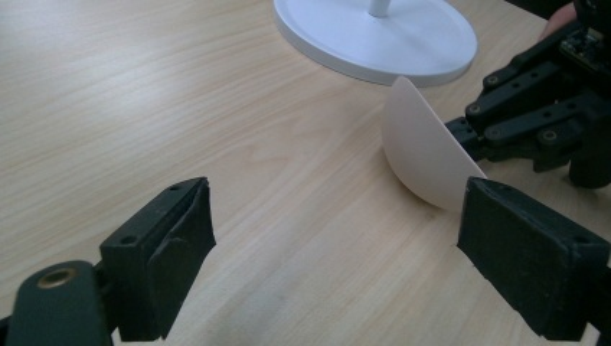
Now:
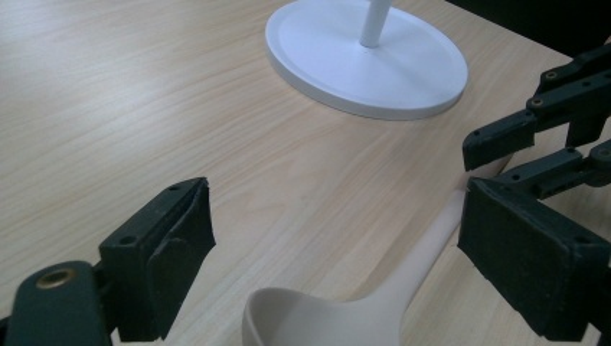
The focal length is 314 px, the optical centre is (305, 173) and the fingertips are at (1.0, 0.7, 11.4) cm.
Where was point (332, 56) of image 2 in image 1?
[340, 24]
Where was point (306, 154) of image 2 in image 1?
[311, 114]
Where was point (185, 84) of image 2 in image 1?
[191, 44]
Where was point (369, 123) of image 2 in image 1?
[375, 88]
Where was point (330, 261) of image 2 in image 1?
[332, 212]
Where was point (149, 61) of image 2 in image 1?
[156, 21]
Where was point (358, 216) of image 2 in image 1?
[361, 173]
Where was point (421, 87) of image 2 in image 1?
[427, 55]
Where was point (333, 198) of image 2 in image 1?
[337, 154]
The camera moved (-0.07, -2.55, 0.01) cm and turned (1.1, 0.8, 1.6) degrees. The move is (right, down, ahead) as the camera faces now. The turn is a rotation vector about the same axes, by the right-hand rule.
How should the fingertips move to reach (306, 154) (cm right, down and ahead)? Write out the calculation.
Match in image 1: (311, 114)
Lens distortion: small
Without the rotation = (311, 114) rotated by (-1.1, -0.8, -1.6) degrees = (305, 120)
Shift in y = 120 - 154 = -34 px
Pixels from centre = 120 - 173 = -53 px
Depth = (focal length * move down - pixels from centre * move ahead) / shift = (314 * (-2.55) - (-53) * 0.01) / (-34) = (-800.7 - (-0.53)) / (-34) = -800.17 / (-34) = 23.5 cm
Right of the camera = (x - centre x) * depth / focal length = (306 - 305) * 23.5 / 314 = 0.1 cm
Down from the camera = (y - centre y) * depth / focal length = (154 - 173) * 23.5 / 314 = -1.4 cm
Offset = (right, down, depth) - fingertips = (0.1, -1.4, 23.5) - (1.0, 0.7, 11.4) = (-0.9, -2.1, 12.1) cm
If I closed now, would that point be between the fingertips? no
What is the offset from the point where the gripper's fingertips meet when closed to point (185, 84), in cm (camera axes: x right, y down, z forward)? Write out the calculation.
Match in image 1: (191, 44)
Lens distortion: small
Without the rotation = (191, 44) rotated by (-1.1, -0.8, -1.6) degrees = (183, 54)
Shift in y = 54 - 84 = -30 px
Pixels from centre = 54 - 173 = -119 px
Depth = (focal length * move down - pixels from centre * move ahead) / shift = (314 * (-2.55) - (-119) * 0.01) / (-30) = (-800.7 - (-1.19)) / (-30) = -799.51 / (-30) = 26.7 cm
Right of the camera = (x - centre x) * depth / focal length = (185 - 305) * 26.7 / 314 = -10.2 cm
Down from the camera = (y - centre y) * depth / focal length = (84 - 173) * 26.7 / 314 = -7.6 cm
Offset = (right, down, depth) - fingertips = (-10.2, -7.6, 26.7) - (1.0, 0.7, 11.4) = (-11.2, -8.3, 15.3) cm
If I closed now, would that point be between the fingertips? no
